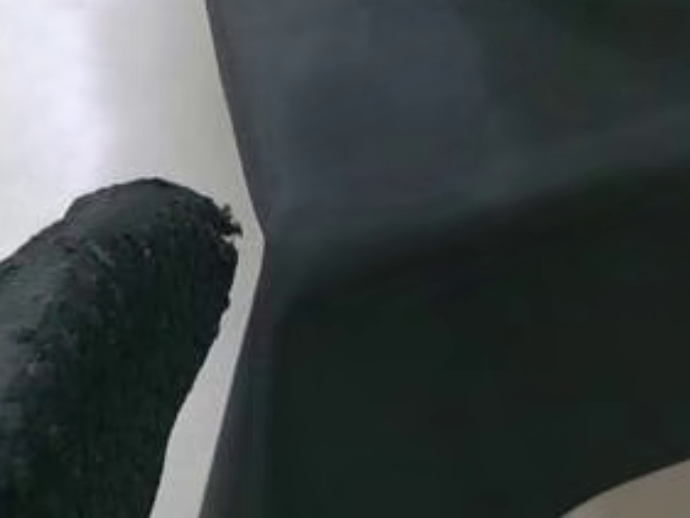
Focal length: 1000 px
Camera distance of pixel (595, 231)? [mm] A rough figure will do. Approx. 215 millimeters.
need distance pixel (62, 153) to pixel (40, 325)
[mm] A rough figure will do. Approx. 1000 millimeters.
Which lies at the greater depth: pixel (600, 8) or pixel (40, 325)? Pixel (600, 8).
Is pixel (305, 506) nearer than 100 millimeters to the camera or not? No.
Which is more close to camera, pixel (111, 254) or pixel (62, 153)? Pixel (111, 254).
